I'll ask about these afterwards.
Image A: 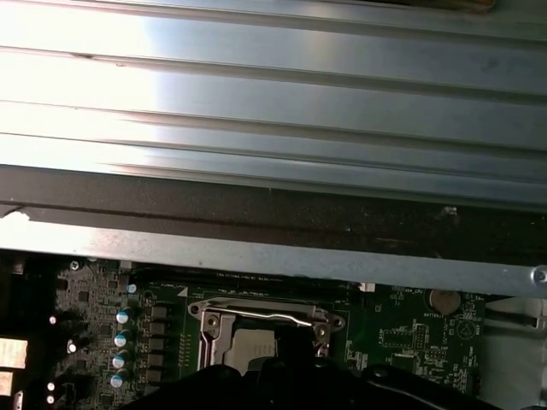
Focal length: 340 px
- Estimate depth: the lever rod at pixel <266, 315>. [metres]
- roughly 0.218 m
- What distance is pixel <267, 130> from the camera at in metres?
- roughly 0.249 m
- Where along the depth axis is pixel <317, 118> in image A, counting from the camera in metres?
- roughly 0.245 m
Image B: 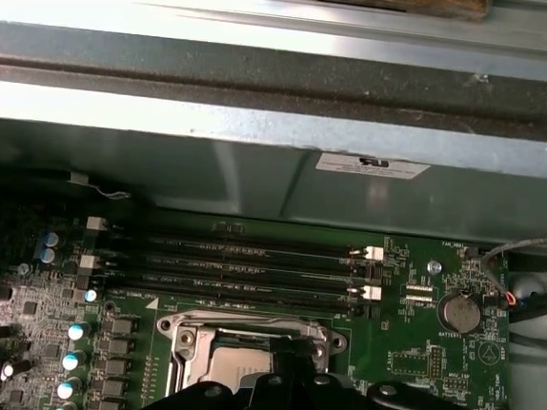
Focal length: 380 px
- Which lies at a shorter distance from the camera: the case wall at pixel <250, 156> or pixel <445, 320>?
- the case wall at pixel <250, 156>
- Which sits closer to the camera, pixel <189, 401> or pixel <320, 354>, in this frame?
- pixel <189, 401>
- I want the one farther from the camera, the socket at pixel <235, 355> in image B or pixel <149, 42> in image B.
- the socket at pixel <235, 355> in image B
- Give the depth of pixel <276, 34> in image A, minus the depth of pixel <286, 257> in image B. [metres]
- 0.034 m
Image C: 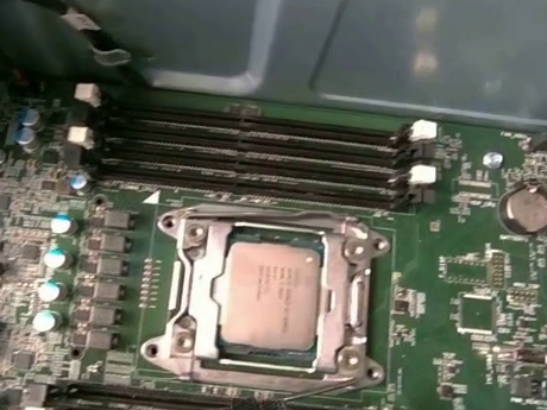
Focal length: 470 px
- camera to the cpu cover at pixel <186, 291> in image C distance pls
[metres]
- roughly 0.194 m
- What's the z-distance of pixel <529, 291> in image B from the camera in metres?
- roughly 0.228 m
